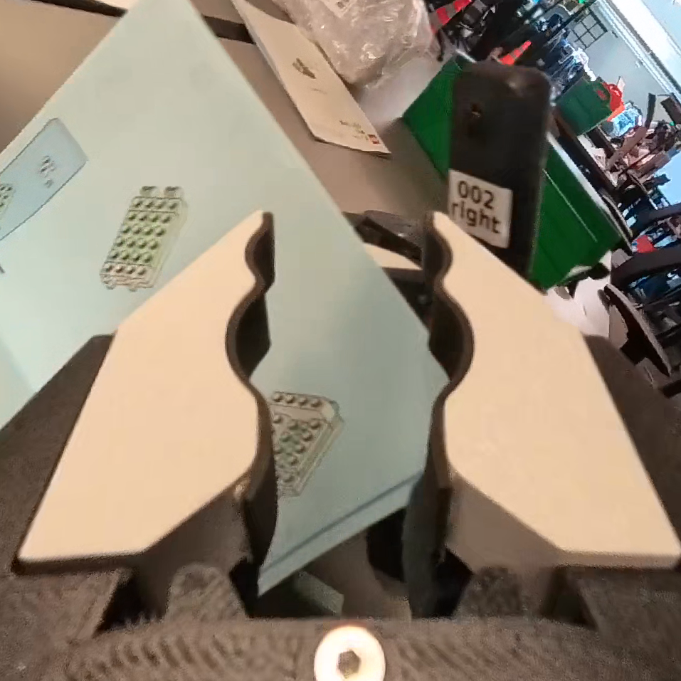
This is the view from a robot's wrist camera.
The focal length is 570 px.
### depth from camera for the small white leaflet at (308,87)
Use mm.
Looks like 523 mm.

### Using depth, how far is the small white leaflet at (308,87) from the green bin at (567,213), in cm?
Roughly 30.2 cm in a straight line.

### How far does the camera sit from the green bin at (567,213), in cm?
Approximately 59.4 cm.

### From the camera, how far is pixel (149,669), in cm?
Estimated at 5.4 cm.

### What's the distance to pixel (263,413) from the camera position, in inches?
3.2 in from the camera.

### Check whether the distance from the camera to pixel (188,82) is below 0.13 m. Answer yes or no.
no

